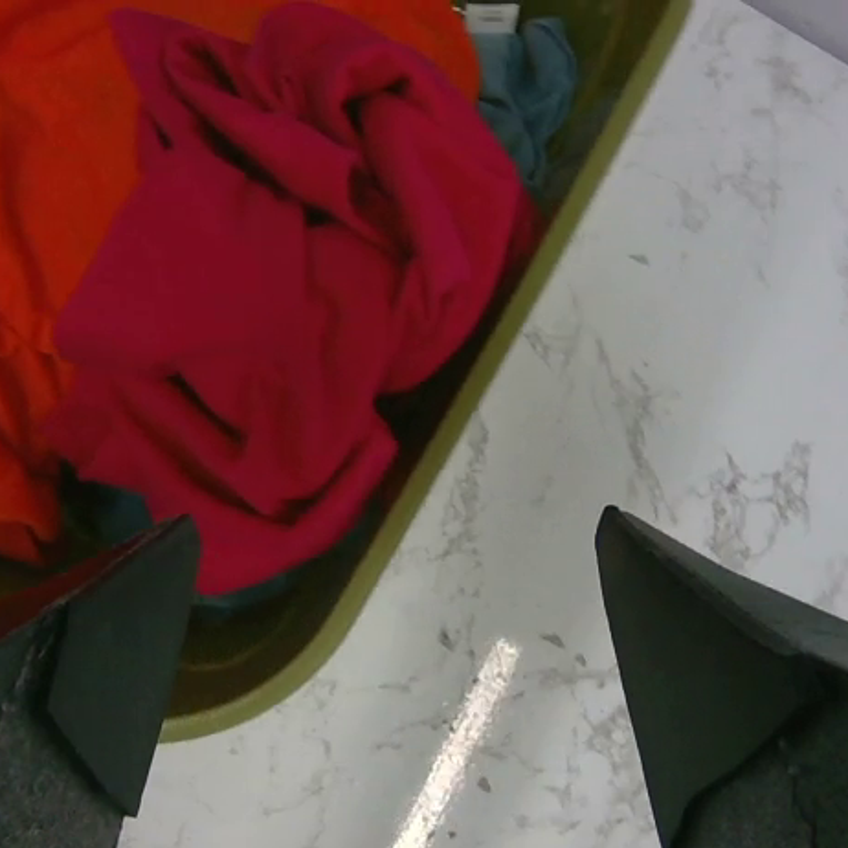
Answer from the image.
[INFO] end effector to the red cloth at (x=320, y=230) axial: 10.2 cm
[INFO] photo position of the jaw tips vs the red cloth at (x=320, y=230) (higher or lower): lower
